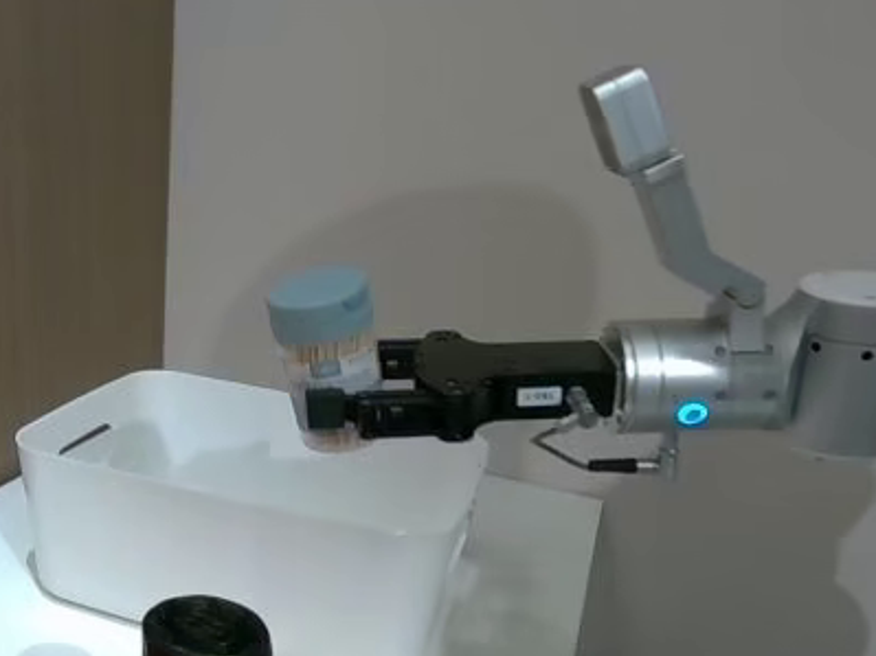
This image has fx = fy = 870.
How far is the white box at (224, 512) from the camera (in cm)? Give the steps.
Real size ≈ 27.7 cm
Edges: (21, 464), (450, 567)
Size in pixels = √((450 − 21)² + (567 − 464)²) = 441 px
Distance = focal length × real size ÷ size in pixels = 870 × 27.7 ÷ 441 = 54.6 cm
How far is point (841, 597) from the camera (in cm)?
77.7
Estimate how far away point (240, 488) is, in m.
0.731
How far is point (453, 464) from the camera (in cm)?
67.6
